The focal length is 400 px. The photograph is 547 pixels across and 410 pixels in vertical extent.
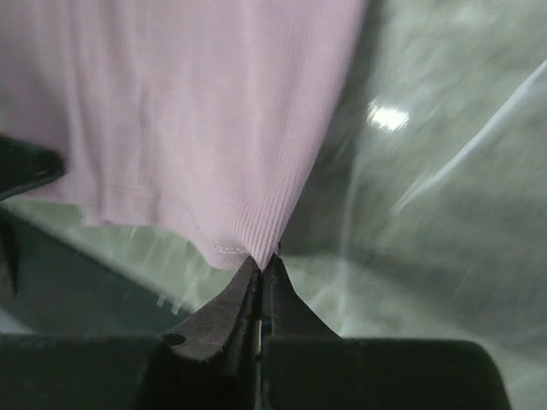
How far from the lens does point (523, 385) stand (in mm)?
145

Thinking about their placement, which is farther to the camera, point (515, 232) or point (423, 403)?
point (515, 232)

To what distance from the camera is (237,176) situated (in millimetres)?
148

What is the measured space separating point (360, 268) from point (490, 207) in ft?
0.179

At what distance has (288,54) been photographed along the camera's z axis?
0.126 meters

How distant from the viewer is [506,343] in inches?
5.60

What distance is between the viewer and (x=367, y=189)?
0.482 ft

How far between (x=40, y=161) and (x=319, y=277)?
163mm

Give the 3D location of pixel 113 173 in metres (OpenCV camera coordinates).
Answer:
(-0.077, -0.015, 0.192)

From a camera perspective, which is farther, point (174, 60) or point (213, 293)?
point (213, 293)

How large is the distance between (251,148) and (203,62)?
0.037 metres

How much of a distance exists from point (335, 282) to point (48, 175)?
166 millimetres

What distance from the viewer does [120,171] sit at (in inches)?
7.46

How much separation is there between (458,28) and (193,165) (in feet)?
0.340

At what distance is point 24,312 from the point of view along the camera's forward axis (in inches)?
13.66

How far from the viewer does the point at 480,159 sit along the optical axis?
0.124 metres

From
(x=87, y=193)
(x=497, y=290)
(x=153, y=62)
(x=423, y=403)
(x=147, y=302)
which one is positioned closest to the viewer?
(x=423, y=403)

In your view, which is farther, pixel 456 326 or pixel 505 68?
pixel 456 326

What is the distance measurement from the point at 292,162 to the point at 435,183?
0.160 feet

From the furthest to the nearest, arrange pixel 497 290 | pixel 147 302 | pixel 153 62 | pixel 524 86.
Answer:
1. pixel 147 302
2. pixel 153 62
3. pixel 497 290
4. pixel 524 86

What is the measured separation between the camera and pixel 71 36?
185mm

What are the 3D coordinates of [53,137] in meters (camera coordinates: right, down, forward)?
(-0.119, -0.037, 0.218)

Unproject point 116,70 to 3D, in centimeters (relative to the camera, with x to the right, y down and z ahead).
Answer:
(-6.8, -5.8, 17.4)
